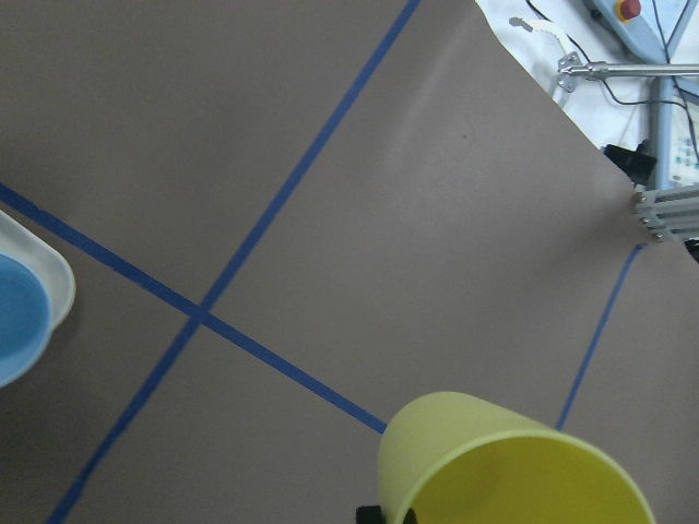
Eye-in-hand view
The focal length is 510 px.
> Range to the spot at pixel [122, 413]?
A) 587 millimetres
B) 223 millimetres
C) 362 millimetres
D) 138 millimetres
C
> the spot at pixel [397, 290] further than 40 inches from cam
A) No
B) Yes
A
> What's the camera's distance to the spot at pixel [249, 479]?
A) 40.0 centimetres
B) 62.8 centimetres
A
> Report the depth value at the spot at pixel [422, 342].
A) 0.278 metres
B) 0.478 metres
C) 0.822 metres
B
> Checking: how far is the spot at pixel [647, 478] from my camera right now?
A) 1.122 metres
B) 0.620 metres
B
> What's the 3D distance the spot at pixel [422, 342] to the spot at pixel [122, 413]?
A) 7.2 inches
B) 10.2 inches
B
